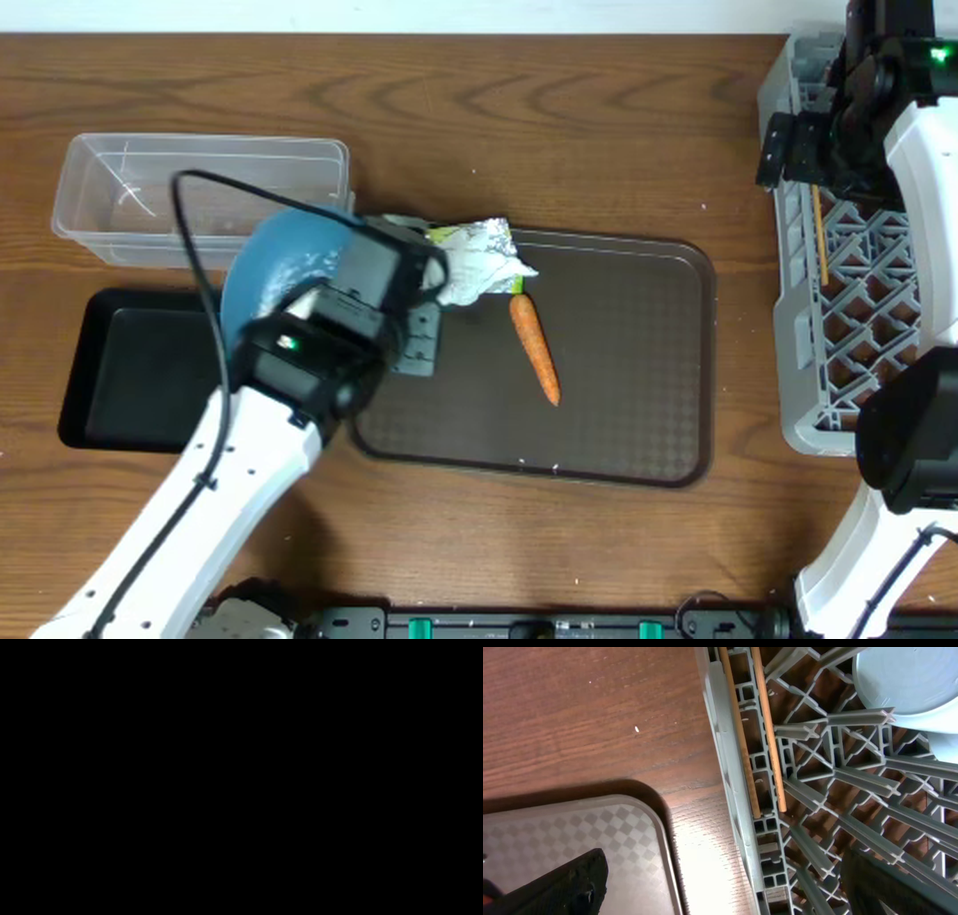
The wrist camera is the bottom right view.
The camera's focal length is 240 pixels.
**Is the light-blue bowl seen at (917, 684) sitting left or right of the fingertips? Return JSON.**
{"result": "right"}

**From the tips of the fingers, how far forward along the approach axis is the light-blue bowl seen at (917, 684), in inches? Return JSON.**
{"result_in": 3.7}

